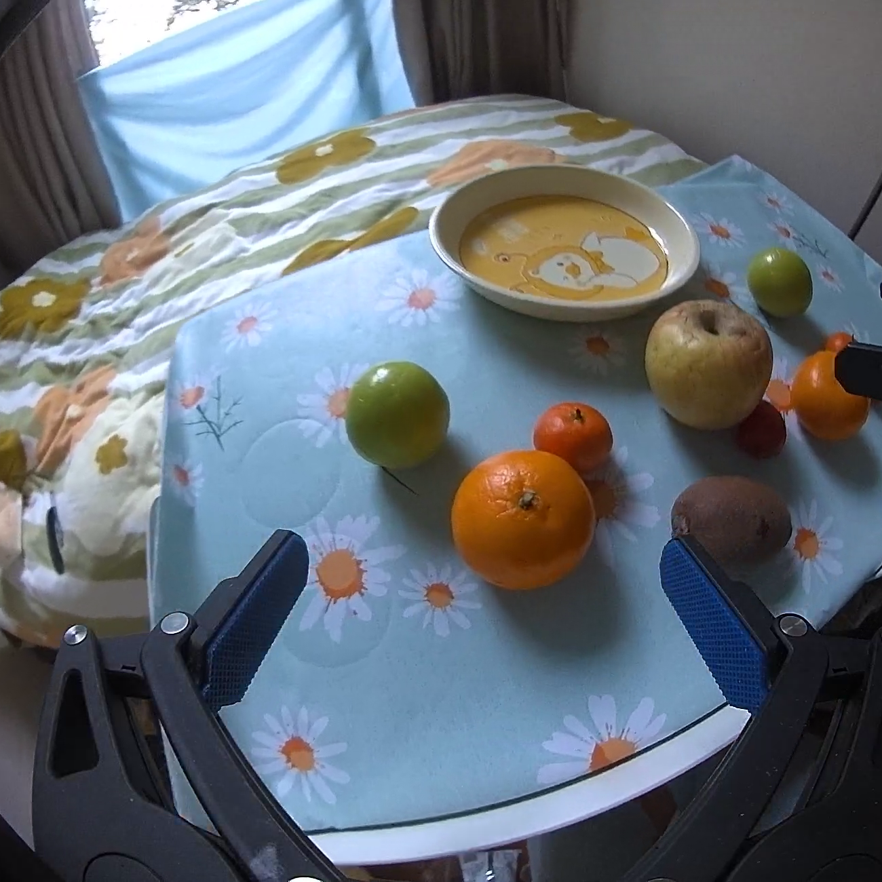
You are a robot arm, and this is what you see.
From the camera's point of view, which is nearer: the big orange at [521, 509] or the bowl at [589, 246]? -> big orange
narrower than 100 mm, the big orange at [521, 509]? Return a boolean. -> True
